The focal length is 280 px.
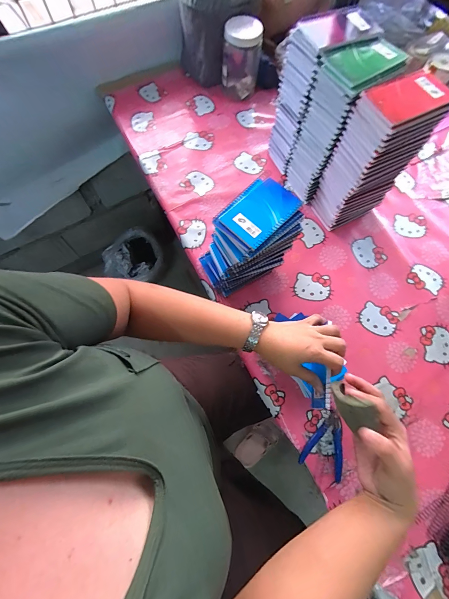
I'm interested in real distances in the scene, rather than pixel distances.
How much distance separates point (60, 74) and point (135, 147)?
1.047ft

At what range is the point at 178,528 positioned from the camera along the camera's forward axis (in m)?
0.235

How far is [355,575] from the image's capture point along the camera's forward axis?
0.997 feet

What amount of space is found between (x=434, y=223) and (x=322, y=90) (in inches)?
17.45

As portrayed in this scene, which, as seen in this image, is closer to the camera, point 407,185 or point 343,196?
point 343,196

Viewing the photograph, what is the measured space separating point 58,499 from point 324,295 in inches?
22.53

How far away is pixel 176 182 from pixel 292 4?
0.617m

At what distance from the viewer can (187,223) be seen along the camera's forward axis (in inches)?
26.64

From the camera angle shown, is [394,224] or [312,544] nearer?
[312,544]

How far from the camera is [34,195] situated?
0.902m

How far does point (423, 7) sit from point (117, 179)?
1.383 m

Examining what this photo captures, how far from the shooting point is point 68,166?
0.939 m

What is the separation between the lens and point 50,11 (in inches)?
28.71

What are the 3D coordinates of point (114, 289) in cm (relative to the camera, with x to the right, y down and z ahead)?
(-14.8, -1.3, 37.2)

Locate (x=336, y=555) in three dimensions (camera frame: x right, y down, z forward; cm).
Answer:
(12.9, 29.5, 31.8)

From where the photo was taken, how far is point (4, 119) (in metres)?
0.745

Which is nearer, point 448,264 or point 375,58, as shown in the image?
point 375,58

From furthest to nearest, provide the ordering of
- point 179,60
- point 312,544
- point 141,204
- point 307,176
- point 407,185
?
1. point 141,204
2. point 179,60
3. point 407,185
4. point 307,176
5. point 312,544

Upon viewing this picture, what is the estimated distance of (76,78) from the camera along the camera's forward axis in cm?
81.2

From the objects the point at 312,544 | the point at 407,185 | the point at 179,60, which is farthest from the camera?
the point at 179,60

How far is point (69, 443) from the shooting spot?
0.655 ft

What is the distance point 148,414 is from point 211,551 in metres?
0.134

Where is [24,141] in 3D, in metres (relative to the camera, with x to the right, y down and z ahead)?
(-0.590, -0.466, 0.818)
